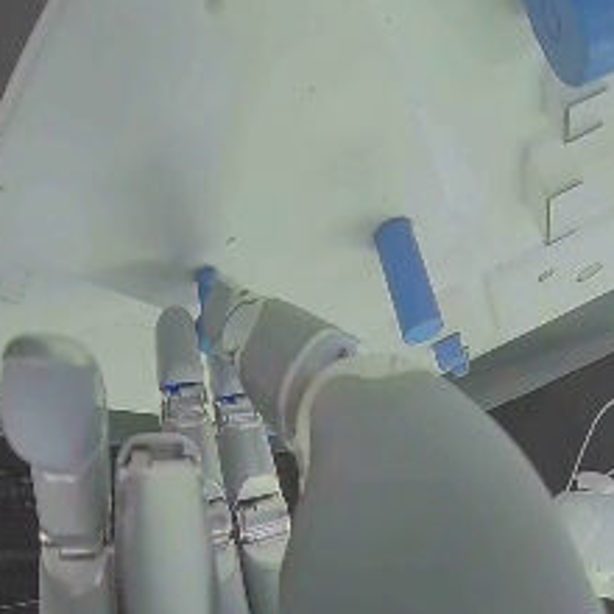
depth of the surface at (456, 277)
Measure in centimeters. About 21.7 centimeters from the camera.
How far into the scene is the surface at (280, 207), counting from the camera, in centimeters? Looks like 14.3 centimeters.
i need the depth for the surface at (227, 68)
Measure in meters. Roughly 0.097 meters.
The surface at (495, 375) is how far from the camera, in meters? It's about 0.467 meters away.
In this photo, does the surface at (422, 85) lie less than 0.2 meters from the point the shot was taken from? yes
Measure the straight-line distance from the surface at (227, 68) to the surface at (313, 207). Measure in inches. About 2.4 inches apart.
